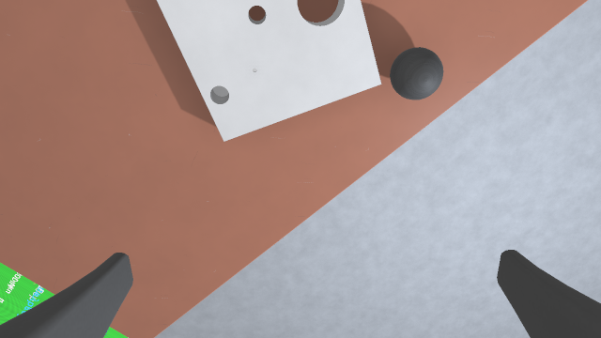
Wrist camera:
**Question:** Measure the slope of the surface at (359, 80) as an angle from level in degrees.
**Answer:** approximately 0°

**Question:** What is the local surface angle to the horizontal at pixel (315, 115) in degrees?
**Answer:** approximately 0°

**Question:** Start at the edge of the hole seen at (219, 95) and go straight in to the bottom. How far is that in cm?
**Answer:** approximately 3.0 cm

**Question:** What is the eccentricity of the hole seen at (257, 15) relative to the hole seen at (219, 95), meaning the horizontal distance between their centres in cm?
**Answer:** approximately 9.1 cm

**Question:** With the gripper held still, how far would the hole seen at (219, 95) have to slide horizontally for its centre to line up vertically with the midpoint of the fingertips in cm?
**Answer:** approximately 7.2 cm

